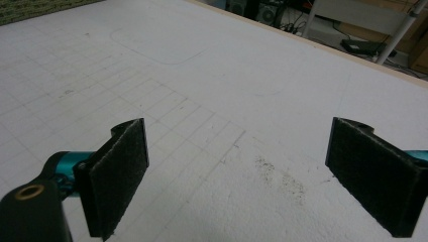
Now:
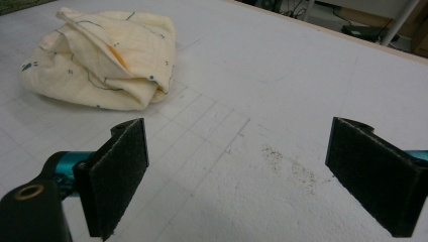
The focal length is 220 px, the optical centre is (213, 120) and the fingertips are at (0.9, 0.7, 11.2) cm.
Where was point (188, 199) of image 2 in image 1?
[183, 205]
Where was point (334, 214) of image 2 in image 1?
[320, 224]
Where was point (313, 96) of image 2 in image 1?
[306, 111]
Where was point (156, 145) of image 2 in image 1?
[156, 153]
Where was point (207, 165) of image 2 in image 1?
[203, 174]
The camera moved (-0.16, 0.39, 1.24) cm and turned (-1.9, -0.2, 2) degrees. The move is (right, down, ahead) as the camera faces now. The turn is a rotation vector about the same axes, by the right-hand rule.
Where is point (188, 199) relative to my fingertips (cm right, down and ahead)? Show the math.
In image 1: (183, 205)
Lens distortion: small
Corrected for the turn = (183, 205) rotated by (1.9, 0.2, -2) degrees = (187, 198)
Parallax in x = 187 - 188 = -1 px, too small to triangulate
Estimated depth: about 15.6 cm
Right of the camera = (x - centre x) * depth / focal length = (188 - 213) * 15.6 / 220 = -1.8 cm
Down from the camera = (y - centre y) * depth / focal length = (199 - 120) * 15.6 / 220 = 5.6 cm
Offset = (right, down, depth) - fingertips = (-1.8, 5.6, 15.6) - (0.9, 0.7, 11.2) = (-2.7, 4.9, 4.4) cm
Is that point where the fingertips would close? no
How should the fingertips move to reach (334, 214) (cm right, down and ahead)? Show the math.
In image 1: (320, 224)
Lens distortion: small
Corrected for the turn = (320, 224) rotated by (1.9, 0.2, -2) degrees = (323, 212)
Parallax in x = 323 - 334 = -11 px
Pixels from centre = 323 - 213 = 110 px
Depth = (focal length * move right - pixels from centre * move ahead) / parallax = (220 * (-0.16) - 110 * 1.24) / (-11) = (-35.2 - 136.4) / (-11) = -171.6 / (-11) = 15.6 cm
Right of the camera = (x - centre x) * depth / focal length = (334 - 213) * 15.6 / 220 = 8.6 cm
Down from the camera = (y - centre y) * depth / focal length = (214 - 120) * 15.6 / 220 = 6.7 cm
Offset = (right, down, depth) - fingertips = (8.6, 6.7, 15.6) - (0.9, 0.7, 11.2) = (7.7, 6.0, 4.4) cm
Is that point where the fingertips would close? no
